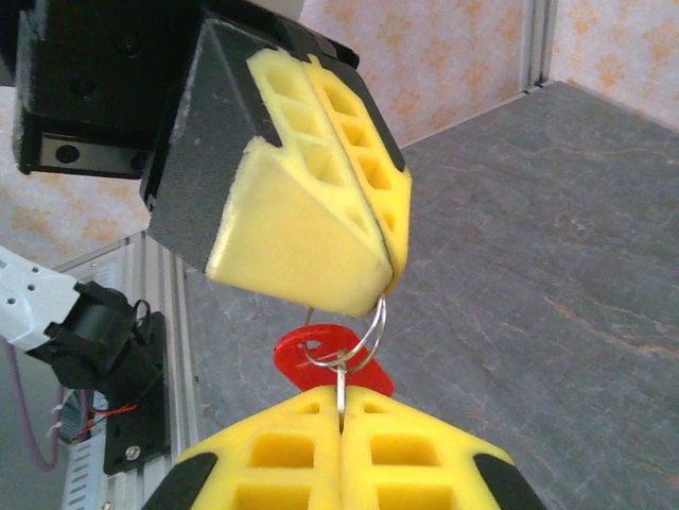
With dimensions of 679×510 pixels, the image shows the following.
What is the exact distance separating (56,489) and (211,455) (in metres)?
0.509

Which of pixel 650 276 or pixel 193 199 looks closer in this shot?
pixel 193 199

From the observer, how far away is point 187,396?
0.467 meters

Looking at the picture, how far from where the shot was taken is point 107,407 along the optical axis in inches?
18.46

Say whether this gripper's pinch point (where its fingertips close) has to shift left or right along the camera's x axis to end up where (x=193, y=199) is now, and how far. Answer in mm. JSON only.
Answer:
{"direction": "left", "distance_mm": 35}

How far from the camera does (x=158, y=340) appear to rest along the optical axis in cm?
52.8

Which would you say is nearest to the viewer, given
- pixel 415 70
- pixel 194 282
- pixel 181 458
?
pixel 181 458

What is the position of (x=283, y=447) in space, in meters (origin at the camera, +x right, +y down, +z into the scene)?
(-0.011, 0.035, 0.073)

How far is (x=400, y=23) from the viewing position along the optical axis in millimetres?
649

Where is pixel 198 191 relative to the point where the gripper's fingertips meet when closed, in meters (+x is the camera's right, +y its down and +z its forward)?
(-0.033, -0.049, 0.000)

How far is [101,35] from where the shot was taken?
3.82 inches

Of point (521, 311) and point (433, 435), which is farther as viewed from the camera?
point (521, 311)

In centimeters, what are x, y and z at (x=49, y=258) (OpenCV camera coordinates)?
(-49.3, 1.2, 68.8)

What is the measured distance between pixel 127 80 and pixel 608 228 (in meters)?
0.522

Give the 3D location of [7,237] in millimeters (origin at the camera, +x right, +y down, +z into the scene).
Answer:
(-525, -22, 643)

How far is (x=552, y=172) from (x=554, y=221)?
0.320 feet

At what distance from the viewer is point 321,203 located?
8.1 cm

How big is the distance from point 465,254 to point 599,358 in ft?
0.594

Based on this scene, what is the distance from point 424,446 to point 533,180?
568 millimetres

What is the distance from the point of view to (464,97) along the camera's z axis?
77.0cm

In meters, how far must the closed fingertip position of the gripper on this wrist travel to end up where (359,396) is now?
0.011

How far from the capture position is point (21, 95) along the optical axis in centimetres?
10.6

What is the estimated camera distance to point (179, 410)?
0.455 meters

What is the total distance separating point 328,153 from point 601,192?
0.541 meters

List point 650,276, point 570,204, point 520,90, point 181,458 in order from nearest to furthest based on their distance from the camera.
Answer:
point 181,458, point 650,276, point 570,204, point 520,90

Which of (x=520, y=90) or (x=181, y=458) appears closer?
(x=181, y=458)

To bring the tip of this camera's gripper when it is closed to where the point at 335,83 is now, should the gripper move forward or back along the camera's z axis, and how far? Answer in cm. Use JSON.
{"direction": "forward", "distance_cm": 2.1}
